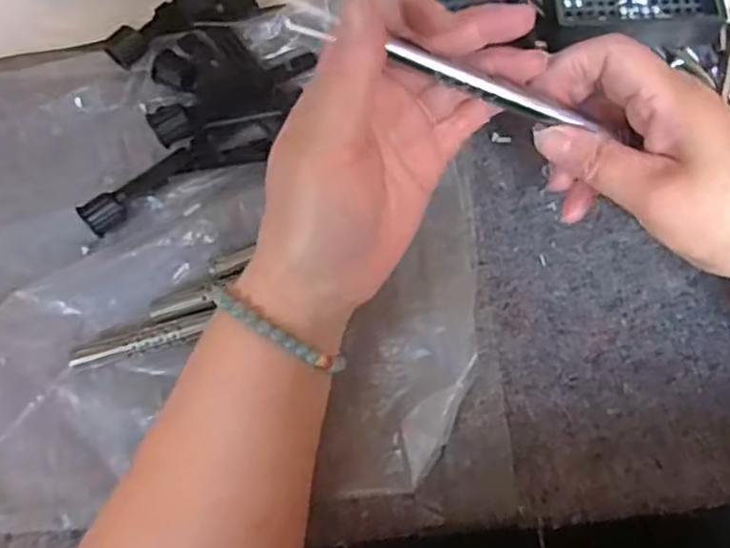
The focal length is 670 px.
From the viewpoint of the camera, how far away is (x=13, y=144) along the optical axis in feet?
1.207

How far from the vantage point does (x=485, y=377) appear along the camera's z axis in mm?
314

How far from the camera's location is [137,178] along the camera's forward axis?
13.94 inches

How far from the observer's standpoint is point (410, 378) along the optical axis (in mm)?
310

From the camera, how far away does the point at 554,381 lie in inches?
12.20

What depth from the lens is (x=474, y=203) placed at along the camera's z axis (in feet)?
1.084

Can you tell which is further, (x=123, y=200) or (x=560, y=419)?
(x=123, y=200)

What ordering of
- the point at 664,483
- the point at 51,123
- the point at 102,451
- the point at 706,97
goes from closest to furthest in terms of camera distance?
the point at 706,97 → the point at 664,483 → the point at 102,451 → the point at 51,123

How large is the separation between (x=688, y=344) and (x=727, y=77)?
143 mm

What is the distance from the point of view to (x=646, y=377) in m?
0.303

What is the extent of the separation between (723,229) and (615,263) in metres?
0.083

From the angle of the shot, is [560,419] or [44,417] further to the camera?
[44,417]

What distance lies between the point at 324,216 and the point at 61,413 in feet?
0.583

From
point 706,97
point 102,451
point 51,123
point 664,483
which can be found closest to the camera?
point 706,97

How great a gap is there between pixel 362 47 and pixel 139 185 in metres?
0.175

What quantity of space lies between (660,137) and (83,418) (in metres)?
0.283

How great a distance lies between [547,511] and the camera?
299mm

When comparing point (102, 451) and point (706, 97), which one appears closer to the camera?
point (706, 97)

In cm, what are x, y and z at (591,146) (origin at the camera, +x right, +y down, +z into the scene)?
(9.1, -5.1, 25.6)

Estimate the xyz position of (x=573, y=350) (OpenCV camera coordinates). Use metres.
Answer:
(0.099, 0.036, 0.312)

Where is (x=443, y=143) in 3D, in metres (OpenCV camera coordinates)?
(0.035, -0.056, 0.284)

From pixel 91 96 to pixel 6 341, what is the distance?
129mm

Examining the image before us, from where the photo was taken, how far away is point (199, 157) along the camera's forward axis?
1.158ft
